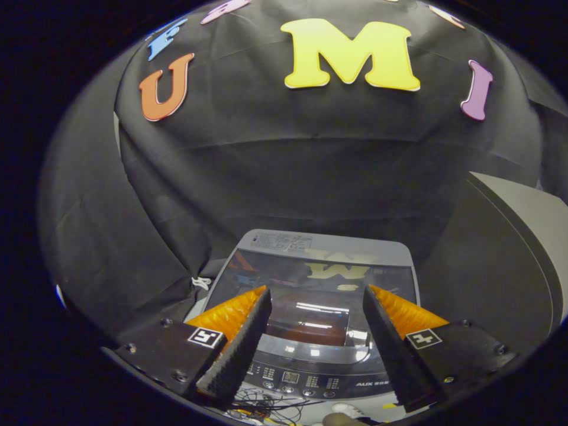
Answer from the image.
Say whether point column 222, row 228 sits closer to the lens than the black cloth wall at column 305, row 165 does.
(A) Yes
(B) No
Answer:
B
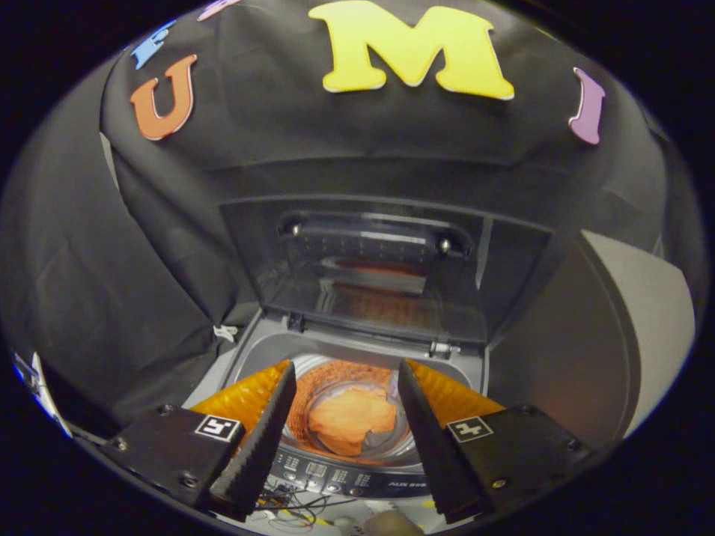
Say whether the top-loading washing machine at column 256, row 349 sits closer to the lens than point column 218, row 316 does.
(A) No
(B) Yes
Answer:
B
